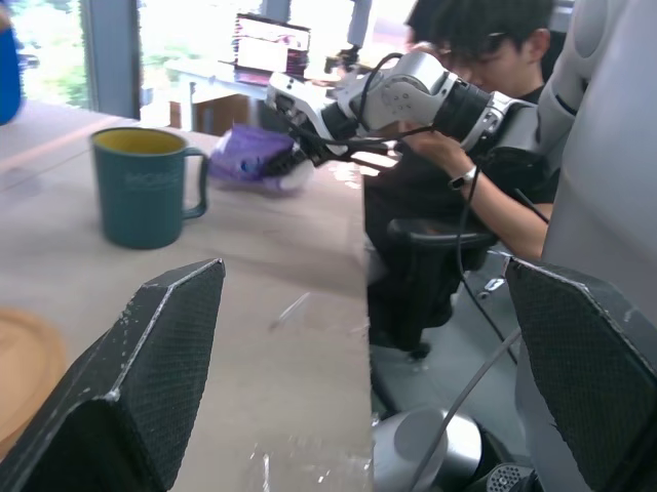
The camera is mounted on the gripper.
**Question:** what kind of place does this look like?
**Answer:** a robotics lab or workshop

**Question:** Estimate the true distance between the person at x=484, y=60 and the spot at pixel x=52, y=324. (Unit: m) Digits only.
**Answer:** 0.778

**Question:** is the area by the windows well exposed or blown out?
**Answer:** blown out, very bright

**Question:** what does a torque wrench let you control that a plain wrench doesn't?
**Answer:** how tightly a fastener is turned

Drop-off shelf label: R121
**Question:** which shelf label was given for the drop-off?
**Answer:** The drop-off shelf label is R121.

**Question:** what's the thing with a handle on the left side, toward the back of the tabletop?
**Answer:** a green mug, yellow inside

